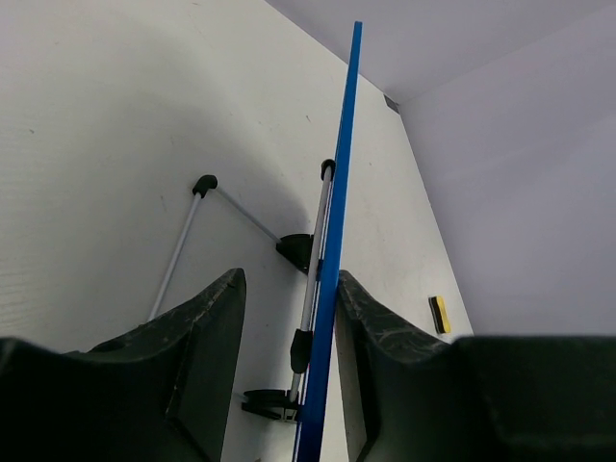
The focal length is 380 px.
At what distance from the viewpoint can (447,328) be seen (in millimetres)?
733

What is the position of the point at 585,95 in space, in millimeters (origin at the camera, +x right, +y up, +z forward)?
(663, 323, 869)

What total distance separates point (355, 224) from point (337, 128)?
16.5 centimetres

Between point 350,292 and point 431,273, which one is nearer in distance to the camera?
point 350,292

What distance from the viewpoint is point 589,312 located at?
0.91 m

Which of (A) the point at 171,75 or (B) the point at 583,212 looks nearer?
(A) the point at 171,75

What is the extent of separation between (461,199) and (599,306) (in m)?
0.41

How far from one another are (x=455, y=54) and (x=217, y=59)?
2.307 ft

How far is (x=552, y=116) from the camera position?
0.90m

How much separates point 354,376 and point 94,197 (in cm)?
21.1

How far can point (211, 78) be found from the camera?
0.36 metres

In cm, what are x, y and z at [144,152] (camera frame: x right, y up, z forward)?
(-11.2, 5.9, 27.1)

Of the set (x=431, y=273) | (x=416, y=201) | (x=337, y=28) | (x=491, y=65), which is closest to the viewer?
(x=337, y=28)

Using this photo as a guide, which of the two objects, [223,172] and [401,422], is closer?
[401,422]

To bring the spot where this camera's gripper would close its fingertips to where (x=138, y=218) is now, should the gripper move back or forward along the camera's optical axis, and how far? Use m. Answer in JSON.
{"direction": "forward", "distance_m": 0.100}

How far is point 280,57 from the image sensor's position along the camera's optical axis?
1.664ft

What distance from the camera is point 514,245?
0.97 meters

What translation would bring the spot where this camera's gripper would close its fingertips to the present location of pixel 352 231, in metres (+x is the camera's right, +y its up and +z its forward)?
(0.078, 0.021, 0.383)

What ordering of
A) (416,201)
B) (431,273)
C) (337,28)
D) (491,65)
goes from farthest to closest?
(491,65) > (416,201) > (431,273) > (337,28)

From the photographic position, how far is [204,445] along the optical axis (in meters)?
0.09

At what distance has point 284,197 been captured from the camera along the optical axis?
0.41 meters

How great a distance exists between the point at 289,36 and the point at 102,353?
576mm

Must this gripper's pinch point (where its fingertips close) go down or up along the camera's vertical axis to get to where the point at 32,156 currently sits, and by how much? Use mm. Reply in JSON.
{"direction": "up", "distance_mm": 60}

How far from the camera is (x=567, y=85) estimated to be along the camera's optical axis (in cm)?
88.4

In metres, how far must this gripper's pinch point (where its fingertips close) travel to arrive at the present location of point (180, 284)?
0.14

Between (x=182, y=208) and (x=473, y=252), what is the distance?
3.024 ft

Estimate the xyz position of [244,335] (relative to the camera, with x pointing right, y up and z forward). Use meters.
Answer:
(-0.044, -0.079, 0.298)
